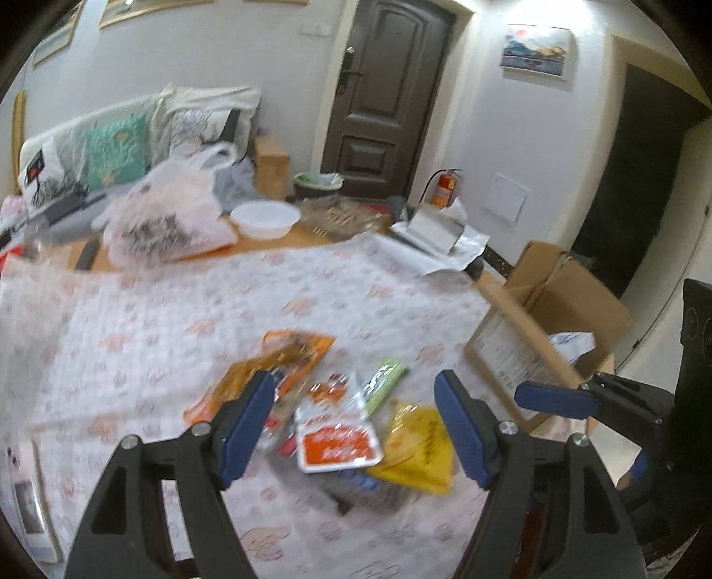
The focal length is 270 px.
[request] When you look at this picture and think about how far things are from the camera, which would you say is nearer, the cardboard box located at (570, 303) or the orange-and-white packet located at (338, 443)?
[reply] The orange-and-white packet.
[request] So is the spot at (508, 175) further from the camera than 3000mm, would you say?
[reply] No.
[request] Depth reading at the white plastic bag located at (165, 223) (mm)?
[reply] Approx. 315mm.
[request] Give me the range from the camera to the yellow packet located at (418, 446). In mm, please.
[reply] Approx. 225mm.
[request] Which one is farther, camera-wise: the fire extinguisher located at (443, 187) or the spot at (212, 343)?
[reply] The fire extinguisher located at (443, 187).
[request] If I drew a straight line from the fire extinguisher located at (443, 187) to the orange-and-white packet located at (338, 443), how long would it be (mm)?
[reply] Approx. 2123mm.
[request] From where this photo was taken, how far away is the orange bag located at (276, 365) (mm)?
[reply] Approx. 265mm.
